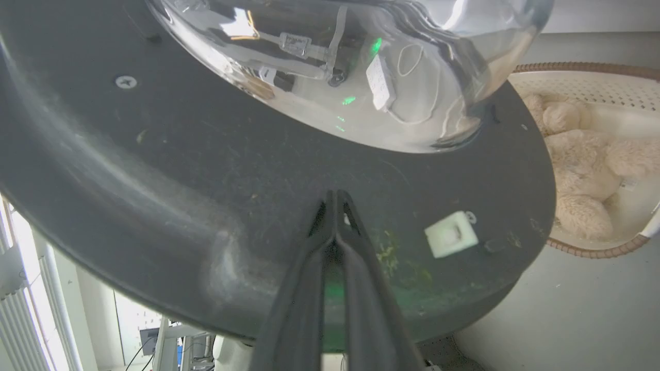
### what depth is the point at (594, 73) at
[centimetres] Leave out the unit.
30.9

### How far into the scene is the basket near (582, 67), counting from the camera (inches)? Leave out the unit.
12.5

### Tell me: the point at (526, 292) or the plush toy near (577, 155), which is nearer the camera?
plush toy near (577, 155)

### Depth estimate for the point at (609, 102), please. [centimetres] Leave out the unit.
36.5

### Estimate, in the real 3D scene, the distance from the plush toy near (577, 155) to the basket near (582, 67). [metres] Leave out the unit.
0.119

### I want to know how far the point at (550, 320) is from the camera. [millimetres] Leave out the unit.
454

